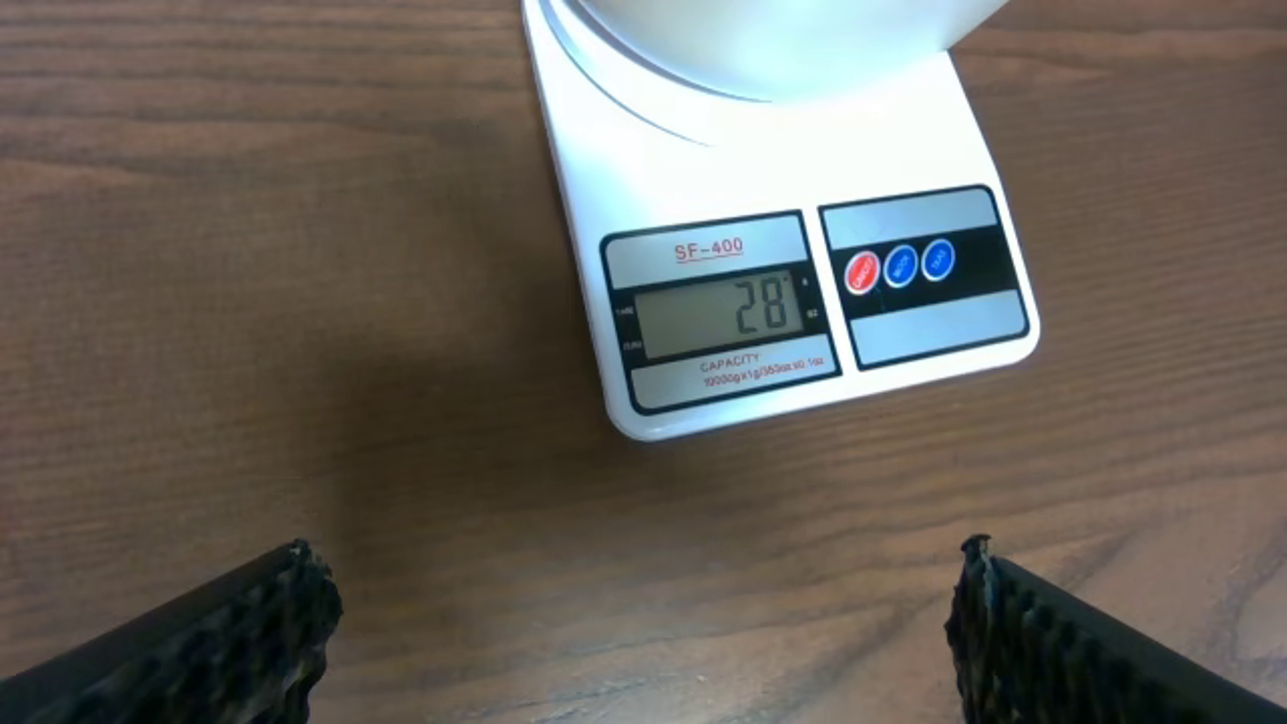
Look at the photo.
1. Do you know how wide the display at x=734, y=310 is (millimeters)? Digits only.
20
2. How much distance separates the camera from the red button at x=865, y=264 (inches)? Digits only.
8.4
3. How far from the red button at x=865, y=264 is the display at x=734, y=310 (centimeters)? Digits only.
4.9
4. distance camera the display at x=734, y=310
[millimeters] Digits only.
202
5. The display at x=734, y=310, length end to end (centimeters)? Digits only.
5.1
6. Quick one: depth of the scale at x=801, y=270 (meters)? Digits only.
0.208
